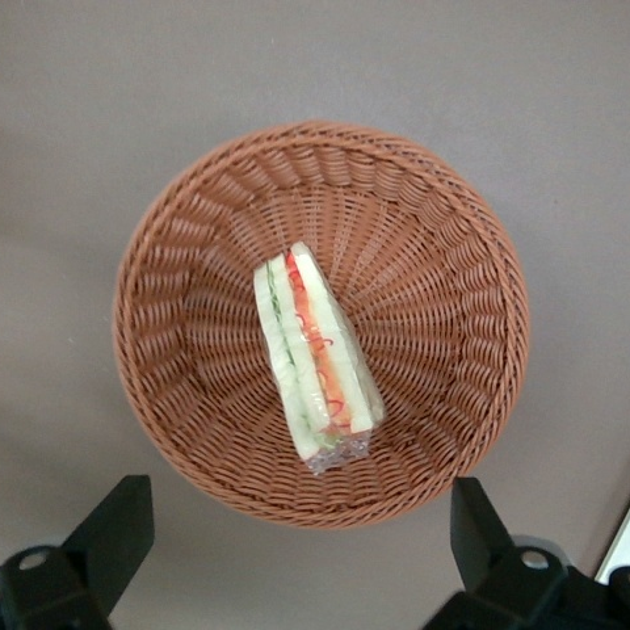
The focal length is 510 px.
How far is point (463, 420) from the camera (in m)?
0.381
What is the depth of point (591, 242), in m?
0.394
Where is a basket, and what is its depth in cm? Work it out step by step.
Location: (183, 236)
Opposite edges: (113, 324), (528, 324)
Size in pixels = 528 - 113 = 415 px
True size ~ 29.0 cm
Distance from the camera = focal length * true size / size in pixels = 510 * 29.0 / 415 = 35.6 cm
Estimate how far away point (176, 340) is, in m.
0.399
